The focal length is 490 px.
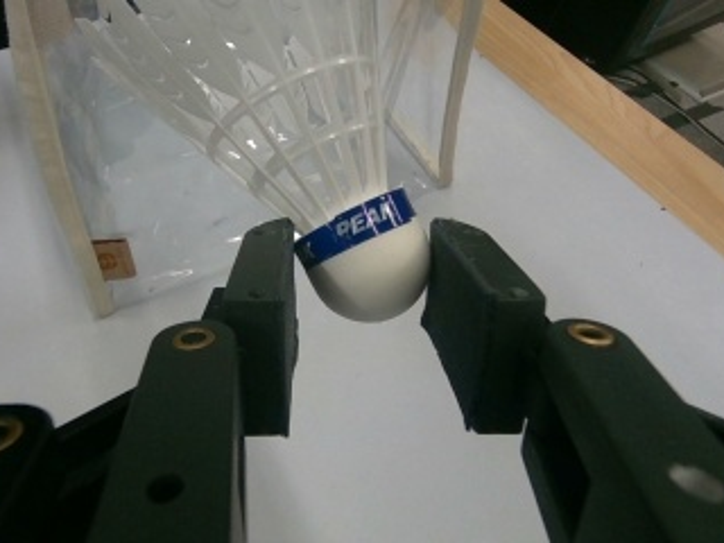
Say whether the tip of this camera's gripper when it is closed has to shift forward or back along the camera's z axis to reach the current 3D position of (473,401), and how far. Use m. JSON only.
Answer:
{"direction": "back", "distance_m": 0.027}

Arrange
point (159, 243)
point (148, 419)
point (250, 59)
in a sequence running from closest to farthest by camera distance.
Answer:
point (148, 419)
point (250, 59)
point (159, 243)

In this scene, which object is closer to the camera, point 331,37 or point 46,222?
point 331,37

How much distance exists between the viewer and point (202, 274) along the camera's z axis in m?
0.302

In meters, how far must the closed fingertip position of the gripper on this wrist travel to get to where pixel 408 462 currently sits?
0.169

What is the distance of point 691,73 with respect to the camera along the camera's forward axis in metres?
1.585

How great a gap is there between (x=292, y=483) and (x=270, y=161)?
193mm

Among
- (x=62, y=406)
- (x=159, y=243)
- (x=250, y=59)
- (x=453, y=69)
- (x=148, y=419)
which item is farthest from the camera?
(x=159, y=243)

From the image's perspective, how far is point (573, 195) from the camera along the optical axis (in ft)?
1.171

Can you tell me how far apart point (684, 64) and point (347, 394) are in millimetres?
1832

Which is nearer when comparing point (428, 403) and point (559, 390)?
point (559, 390)

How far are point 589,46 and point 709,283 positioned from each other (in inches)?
54.33

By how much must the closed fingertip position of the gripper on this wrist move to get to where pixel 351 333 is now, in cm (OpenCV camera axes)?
(-0.7, 3.0, 17.6)

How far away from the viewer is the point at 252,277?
83mm

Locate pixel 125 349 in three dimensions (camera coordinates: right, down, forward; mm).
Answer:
(-136, 45, 273)

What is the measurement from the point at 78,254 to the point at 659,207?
37.2cm

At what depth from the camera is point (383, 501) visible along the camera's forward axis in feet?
0.794

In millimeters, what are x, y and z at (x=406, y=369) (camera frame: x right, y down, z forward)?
(24, 55, 279)

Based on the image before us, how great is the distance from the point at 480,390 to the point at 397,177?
28.7 cm

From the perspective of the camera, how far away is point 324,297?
0.348 ft

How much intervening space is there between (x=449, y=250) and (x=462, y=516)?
19.2 cm

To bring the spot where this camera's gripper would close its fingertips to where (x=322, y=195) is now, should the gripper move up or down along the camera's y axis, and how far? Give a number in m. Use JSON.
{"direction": "up", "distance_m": 0.022}

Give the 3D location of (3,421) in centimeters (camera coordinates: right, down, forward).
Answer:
(-4.4, 1.8, 5.7)

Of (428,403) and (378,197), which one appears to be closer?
(378,197)

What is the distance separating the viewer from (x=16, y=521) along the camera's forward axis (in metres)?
0.048

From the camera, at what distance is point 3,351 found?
26.6 centimetres

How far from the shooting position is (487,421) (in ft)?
0.283
